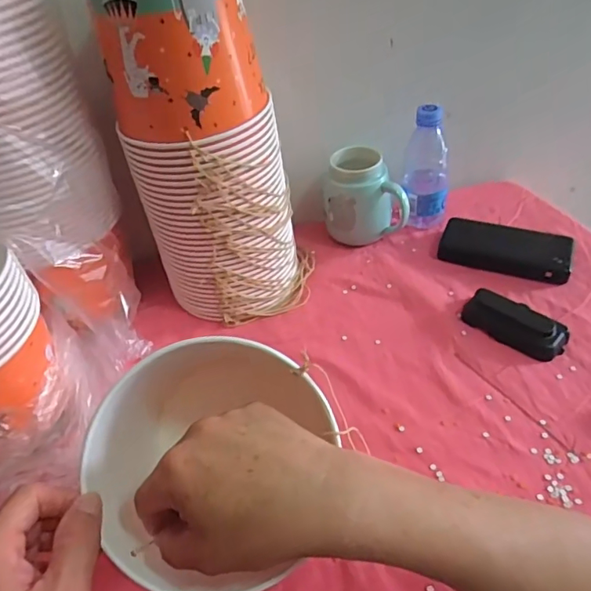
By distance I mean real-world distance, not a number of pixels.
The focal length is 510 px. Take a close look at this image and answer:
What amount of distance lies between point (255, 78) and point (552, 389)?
423mm

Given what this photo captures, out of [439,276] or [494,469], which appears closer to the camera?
[494,469]

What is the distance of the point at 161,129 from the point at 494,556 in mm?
420

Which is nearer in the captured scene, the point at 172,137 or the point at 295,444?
the point at 295,444

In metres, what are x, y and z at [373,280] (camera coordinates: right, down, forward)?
(0.099, -0.019, 0.641)

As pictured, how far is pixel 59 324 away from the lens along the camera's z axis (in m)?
0.538

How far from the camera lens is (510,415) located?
49.0 cm

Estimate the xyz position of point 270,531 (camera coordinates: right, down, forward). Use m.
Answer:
(-0.013, 0.122, 0.262)

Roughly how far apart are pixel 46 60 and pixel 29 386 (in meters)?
0.285

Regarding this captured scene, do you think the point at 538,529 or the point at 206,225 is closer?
the point at 538,529

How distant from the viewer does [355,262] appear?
671mm

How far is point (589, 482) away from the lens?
1.421 ft

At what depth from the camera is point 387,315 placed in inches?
23.48

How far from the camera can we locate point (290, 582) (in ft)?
1.313

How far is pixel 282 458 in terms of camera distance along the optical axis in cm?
27.8

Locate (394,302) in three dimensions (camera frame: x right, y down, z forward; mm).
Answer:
(119, 9, 608)

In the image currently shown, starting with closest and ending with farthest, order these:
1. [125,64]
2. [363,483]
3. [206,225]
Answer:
[363,483]
[125,64]
[206,225]

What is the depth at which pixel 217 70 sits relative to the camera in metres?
0.449

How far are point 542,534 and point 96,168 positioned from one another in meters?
0.487

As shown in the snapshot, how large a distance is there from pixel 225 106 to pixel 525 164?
655 millimetres

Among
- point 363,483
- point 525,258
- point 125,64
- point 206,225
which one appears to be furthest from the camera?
point 525,258

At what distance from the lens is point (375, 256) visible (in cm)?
67.5

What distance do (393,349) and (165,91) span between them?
34.6 cm
